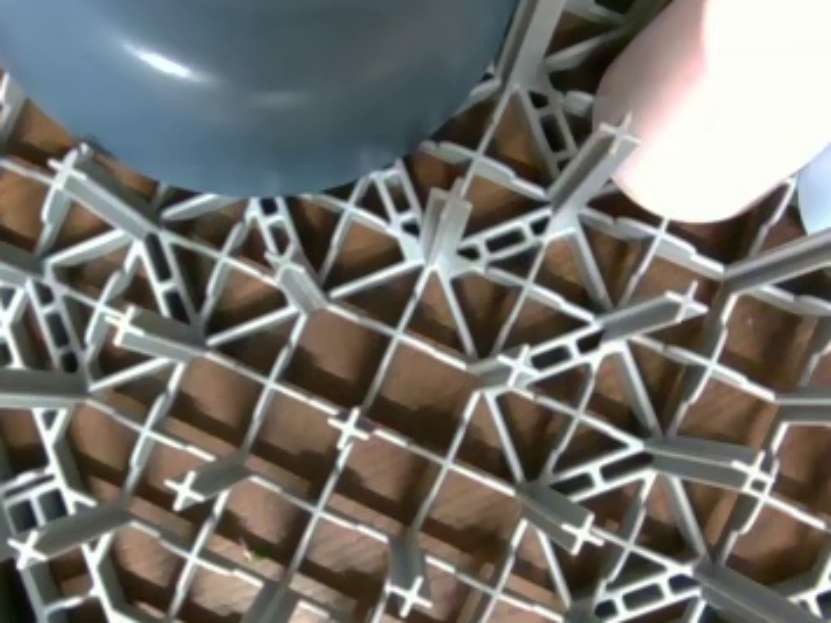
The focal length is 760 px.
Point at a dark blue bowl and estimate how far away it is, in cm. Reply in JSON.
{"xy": [253, 87], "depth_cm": 22.6}
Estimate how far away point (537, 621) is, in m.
0.310
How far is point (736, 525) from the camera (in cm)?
29.1
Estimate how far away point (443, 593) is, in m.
0.315
